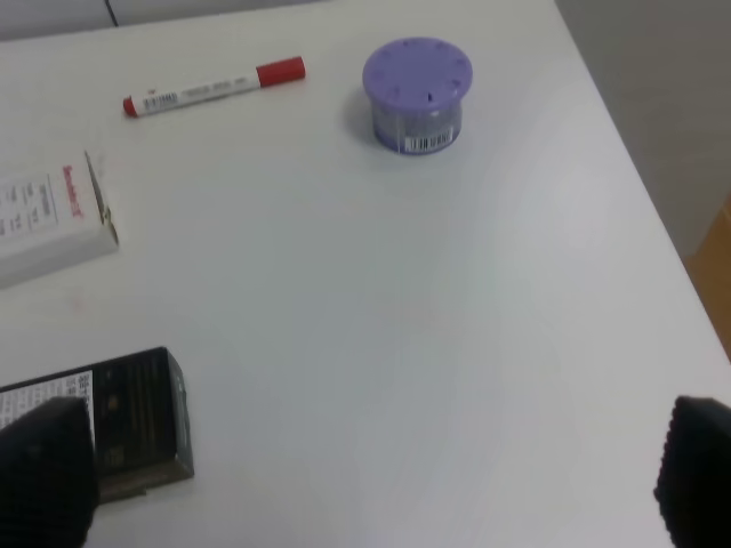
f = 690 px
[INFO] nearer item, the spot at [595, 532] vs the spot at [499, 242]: the spot at [595, 532]
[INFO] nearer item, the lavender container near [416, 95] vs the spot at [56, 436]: the spot at [56, 436]
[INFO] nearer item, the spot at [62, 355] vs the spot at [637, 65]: the spot at [62, 355]
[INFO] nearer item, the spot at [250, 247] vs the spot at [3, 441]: the spot at [3, 441]
